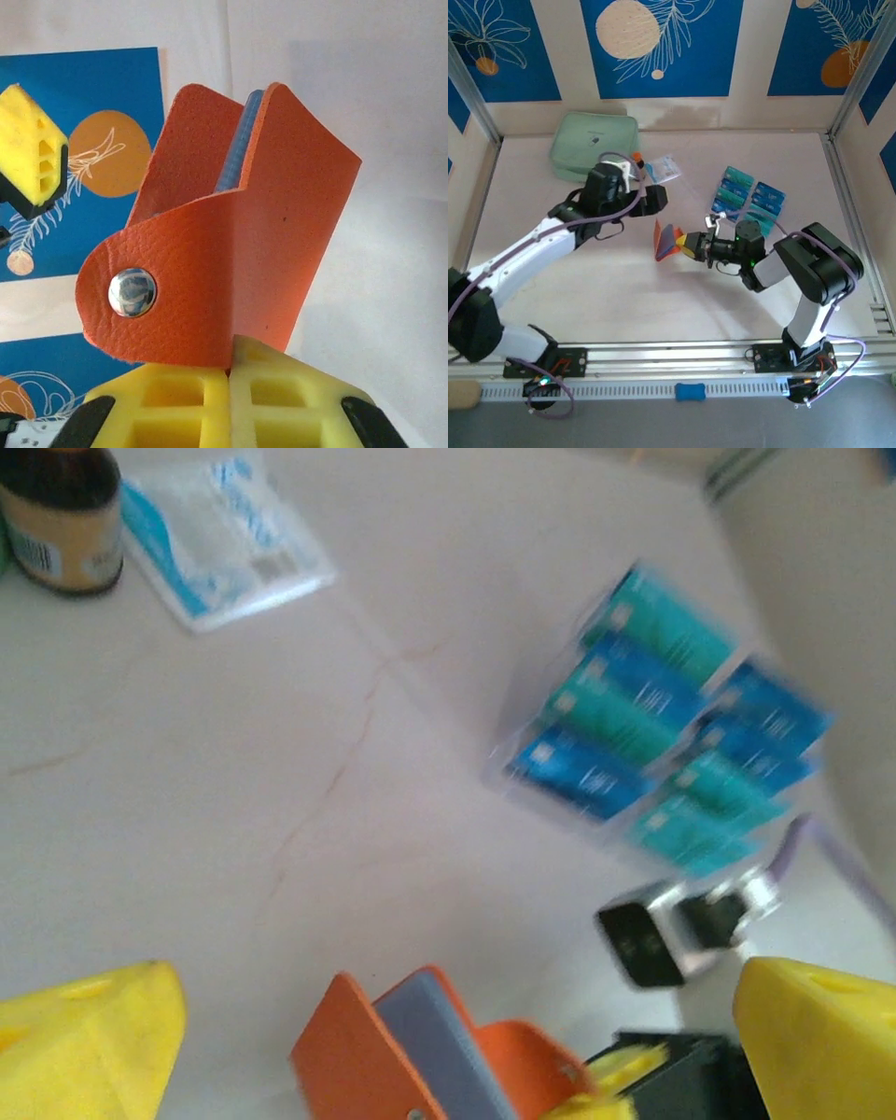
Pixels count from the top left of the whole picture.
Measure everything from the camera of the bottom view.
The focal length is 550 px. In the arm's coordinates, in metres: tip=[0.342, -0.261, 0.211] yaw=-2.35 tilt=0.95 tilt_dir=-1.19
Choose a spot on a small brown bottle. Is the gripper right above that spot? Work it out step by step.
Small brown bottle: at (61, 511)
Where the gripper would land: (250, 1003)
Error right in the picture ~ -0.108 m
Error up in the picture ~ 0.184 m
Picture right, in the arm's axes = (cos(yaw), sin(yaw)) = (cos(-2.35), sin(-2.35)) = (-0.703, -0.711)
Picture up, in the arm's axes = (-sin(yaw), cos(yaw)) = (0.711, -0.703)
Move = error right * picture right + error up * picture up = -0.108 * (-0.703, -0.711) + 0.184 * (0.711, -0.703) = (0.207, -0.053) m
Goal = tip + move = (0.342, -0.261) + (0.207, -0.053) = (0.549, -0.314) m
Distance to move = sqrt(0.207**2 + (-0.053)**2) = 0.214 m
Lined up (within 0.02 m)? 0.214 >= 0.02, so no
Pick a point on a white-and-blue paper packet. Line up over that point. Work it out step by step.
White-and-blue paper packet: at (217, 539)
Where the gripper would land: (250, 1003)
Error right in the picture ~ -0.052 m
Error up in the picture ~ 0.244 m
Picture right, in the arm's axes = (cos(yaw), sin(yaw)) = (cos(-2.35), sin(-2.35)) = (-0.703, -0.711)
Picture up, in the arm's axes = (-sin(yaw), cos(yaw)) = (0.711, -0.703)
Move = error right * picture right + error up * picture up = -0.052 * (-0.703, -0.711) + 0.244 * (0.711, -0.703) = (0.210, -0.135) m
Goal = tip + move = (0.342, -0.261) + (0.210, -0.135) = (0.552, -0.396) m
Distance to move = sqrt(0.210**2 + (-0.135)**2) = 0.250 m
Lined up before moving (within 0.02 m)? 0.250 >= 0.02, so no
